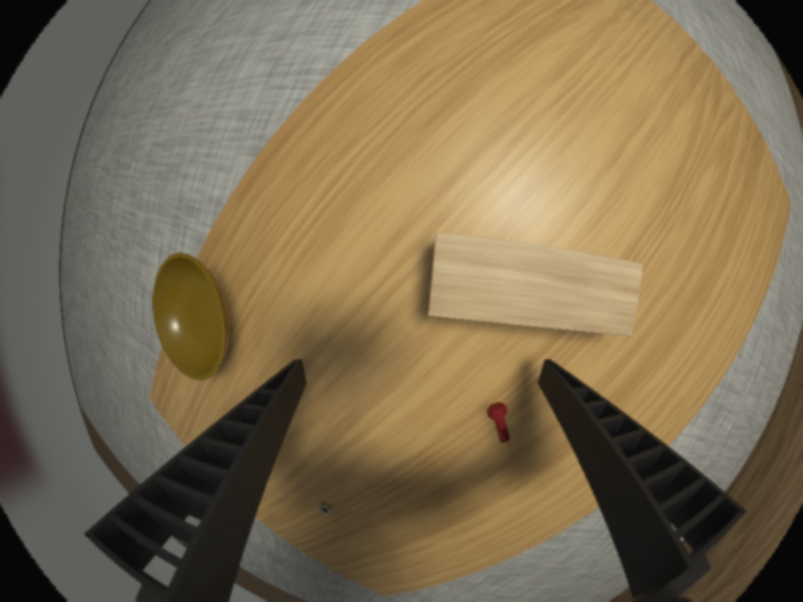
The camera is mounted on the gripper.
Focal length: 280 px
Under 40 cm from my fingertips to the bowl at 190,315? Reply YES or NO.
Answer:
YES
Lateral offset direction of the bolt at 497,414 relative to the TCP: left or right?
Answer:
right
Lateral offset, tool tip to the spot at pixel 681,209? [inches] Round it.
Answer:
6 in right
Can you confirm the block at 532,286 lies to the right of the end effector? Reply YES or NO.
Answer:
YES
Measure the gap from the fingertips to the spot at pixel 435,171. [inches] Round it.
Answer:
approximately 4 in
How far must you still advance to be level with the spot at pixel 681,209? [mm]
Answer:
approximately 20 mm
